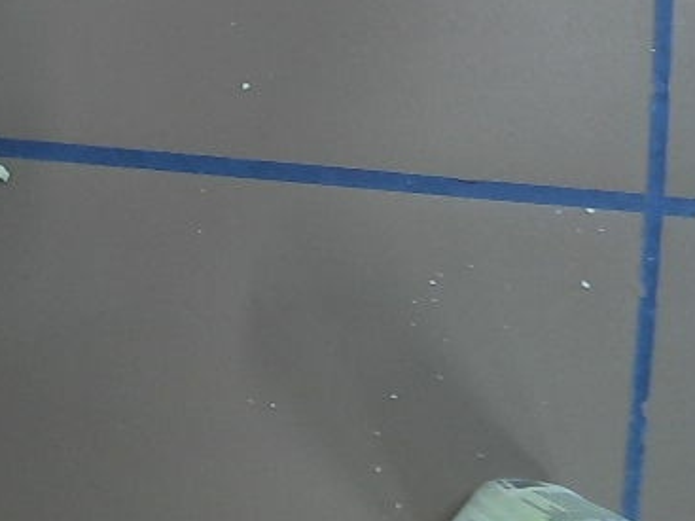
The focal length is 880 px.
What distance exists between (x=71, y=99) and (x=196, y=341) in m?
0.140

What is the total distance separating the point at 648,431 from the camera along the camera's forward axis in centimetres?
46.2

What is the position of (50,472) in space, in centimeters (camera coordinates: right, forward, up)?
(-15.0, 42.7, -10.7)

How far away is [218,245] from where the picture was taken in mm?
446

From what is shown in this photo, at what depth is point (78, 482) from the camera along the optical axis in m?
0.429

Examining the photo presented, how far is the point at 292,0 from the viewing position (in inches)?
18.11

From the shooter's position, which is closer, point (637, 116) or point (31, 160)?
point (31, 160)

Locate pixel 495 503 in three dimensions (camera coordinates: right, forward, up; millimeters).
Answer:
(66, 401, -110)

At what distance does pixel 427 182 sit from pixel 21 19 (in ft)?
0.738

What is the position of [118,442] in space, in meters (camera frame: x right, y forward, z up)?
(-0.116, 0.433, -0.092)

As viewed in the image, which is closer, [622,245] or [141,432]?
[141,432]

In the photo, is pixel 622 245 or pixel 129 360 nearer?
pixel 129 360

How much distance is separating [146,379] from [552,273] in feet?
0.702

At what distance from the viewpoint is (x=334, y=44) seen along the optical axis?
1.511 ft

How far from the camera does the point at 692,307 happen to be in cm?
46.9

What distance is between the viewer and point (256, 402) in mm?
442

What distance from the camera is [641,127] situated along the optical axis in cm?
47.4

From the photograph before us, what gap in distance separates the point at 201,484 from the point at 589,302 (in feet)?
0.718

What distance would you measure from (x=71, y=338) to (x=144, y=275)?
49 mm

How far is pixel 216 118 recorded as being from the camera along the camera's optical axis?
0.451 m

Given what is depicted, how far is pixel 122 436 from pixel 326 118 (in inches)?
7.61
